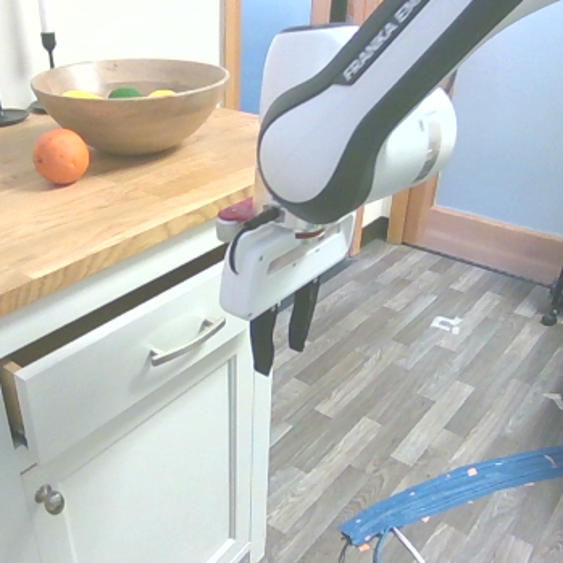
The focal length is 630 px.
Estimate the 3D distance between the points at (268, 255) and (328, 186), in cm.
14.8
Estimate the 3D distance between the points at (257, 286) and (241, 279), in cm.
1.9
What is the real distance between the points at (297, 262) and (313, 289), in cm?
7.5
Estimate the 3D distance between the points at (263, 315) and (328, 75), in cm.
27.3
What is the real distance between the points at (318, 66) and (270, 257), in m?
0.169
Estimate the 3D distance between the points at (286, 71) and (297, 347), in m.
0.313
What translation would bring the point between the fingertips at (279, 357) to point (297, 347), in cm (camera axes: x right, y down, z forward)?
2.2, -1.0, 1.2
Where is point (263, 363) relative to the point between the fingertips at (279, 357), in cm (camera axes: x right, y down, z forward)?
-2.1, 0.4, -2.9
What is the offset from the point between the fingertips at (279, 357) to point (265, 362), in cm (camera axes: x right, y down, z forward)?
-1.9, 0.1, -3.2
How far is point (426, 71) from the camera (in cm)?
38.4
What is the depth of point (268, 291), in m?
0.600
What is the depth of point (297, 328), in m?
0.709
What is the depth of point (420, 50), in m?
0.384
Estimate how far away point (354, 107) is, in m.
0.416
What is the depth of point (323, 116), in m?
0.429
